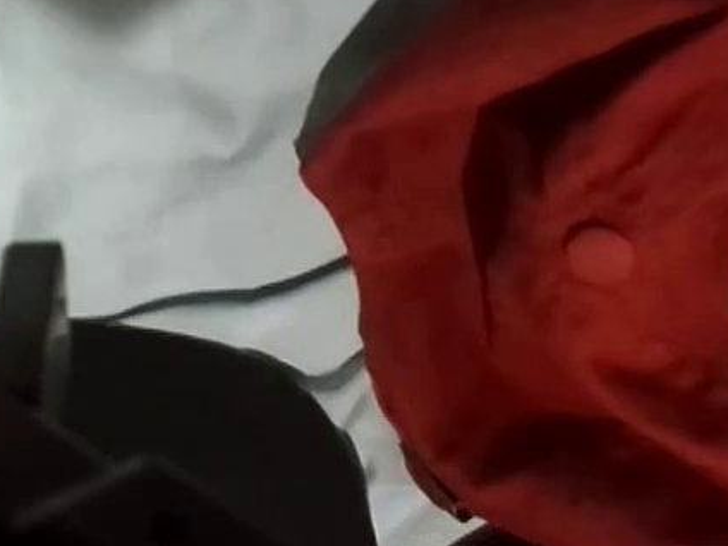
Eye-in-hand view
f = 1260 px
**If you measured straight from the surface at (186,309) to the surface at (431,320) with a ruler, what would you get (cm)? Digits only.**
7.8

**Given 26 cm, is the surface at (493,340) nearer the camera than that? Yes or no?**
No

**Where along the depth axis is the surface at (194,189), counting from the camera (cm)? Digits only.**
36.5

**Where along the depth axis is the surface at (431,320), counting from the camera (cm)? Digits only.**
35.4

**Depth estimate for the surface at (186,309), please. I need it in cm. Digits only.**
38.3

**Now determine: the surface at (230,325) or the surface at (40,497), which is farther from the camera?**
surface at (230,325)

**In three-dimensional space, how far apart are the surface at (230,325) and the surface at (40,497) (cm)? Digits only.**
28.9

